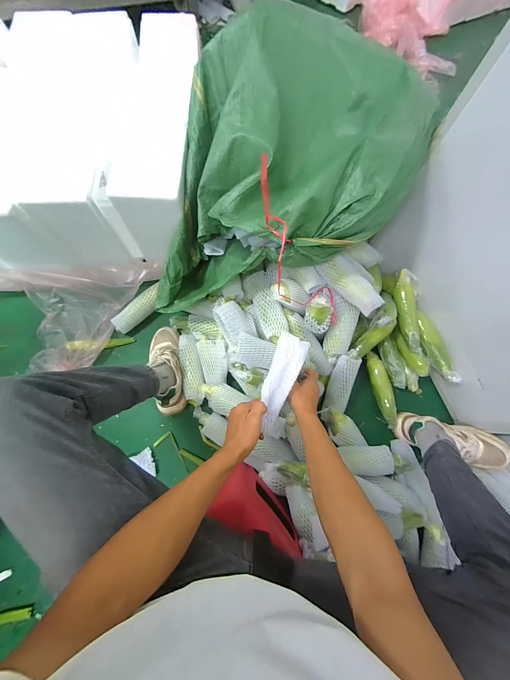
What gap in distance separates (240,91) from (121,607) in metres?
0.932

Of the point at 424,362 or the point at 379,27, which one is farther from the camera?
the point at 379,27

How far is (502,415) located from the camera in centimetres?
70.5

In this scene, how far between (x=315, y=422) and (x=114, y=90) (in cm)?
119.7

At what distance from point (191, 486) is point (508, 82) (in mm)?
888

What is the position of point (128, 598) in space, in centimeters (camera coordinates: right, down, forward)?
(-14.1, 28.8, 28.7)

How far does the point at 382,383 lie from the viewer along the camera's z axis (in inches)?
31.71

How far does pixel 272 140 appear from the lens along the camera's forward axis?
58.6 centimetres

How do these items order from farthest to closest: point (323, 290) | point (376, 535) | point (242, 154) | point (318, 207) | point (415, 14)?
point (415, 14)
point (323, 290)
point (242, 154)
point (318, 207)
point (376, 535)

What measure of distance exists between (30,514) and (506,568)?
0.671 meters

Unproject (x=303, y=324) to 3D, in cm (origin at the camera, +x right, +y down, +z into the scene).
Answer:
(13.7, -4.4, 72.4)

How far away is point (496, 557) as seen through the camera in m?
0.398

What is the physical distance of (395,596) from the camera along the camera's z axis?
27.2 cm

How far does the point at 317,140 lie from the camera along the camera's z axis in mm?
657

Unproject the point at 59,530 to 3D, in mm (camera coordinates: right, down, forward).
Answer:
(-247, 240, 325)

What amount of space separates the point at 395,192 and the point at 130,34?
1053 mm

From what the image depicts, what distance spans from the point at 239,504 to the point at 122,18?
153.3 centimetres

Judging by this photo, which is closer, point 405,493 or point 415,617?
point 415,617

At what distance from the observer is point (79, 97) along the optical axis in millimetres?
837

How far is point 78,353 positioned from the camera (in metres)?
0.817

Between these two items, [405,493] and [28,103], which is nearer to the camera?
[405,493]

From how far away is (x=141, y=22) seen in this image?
85.9 cm

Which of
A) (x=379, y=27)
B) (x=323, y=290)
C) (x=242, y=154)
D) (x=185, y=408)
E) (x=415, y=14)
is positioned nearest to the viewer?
(x=242, y=154)
